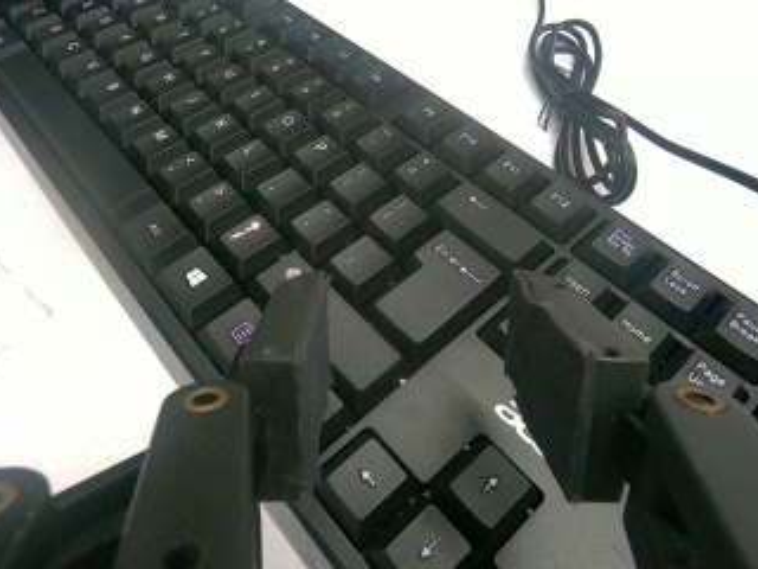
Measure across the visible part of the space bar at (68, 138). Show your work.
Physical size: about 1.7 cm
Edge pixels: (53, 151), (92, 120)
Size in the image = sqrt((92 - 53)^2 + (151 - 120)^2) = 50 px
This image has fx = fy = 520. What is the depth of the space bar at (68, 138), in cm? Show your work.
Distance from the camera = focal length * physical size / size in the image = 520 * 1.7 / 50 = 17.7 cm
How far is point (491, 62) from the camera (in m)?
0.24
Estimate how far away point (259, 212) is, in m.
0.16
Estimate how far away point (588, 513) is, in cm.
11.1
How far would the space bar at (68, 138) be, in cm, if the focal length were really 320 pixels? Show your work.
Distance from the camera = focal length * physical size / size in the image = 320 * 1.7 / 50 = 10.9 cm
